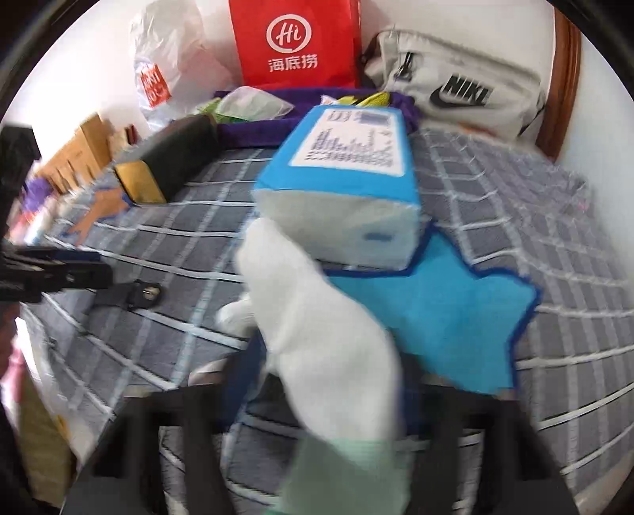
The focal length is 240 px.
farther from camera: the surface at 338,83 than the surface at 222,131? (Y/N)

Y

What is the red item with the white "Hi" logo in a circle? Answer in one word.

Bag

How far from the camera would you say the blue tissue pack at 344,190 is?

11.5 cm

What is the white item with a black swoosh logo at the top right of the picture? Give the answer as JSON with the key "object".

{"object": "bag"}

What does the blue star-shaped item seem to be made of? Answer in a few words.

Felt or a similar fabric

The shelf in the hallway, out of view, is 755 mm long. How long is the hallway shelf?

The hallway shelf is 755 mm long.

